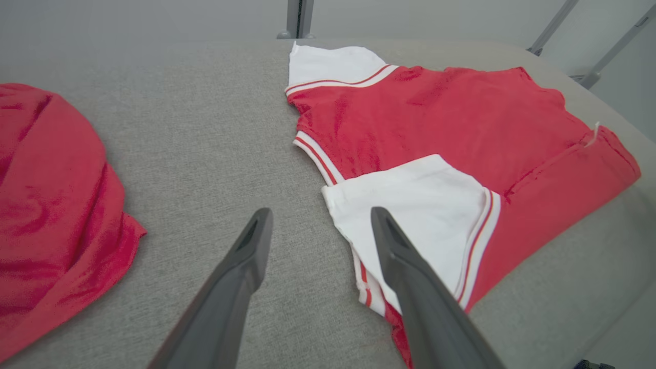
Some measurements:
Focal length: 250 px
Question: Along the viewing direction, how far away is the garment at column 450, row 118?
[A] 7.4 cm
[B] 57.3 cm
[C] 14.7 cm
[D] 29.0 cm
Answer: D

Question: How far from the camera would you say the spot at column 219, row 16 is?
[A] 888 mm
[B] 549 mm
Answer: B

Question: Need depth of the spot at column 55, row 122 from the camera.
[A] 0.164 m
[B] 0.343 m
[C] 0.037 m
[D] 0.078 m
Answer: A

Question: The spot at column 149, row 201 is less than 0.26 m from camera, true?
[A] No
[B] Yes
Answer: B

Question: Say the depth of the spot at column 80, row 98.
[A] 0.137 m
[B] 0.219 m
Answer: B

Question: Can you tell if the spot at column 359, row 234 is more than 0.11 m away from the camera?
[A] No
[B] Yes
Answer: B

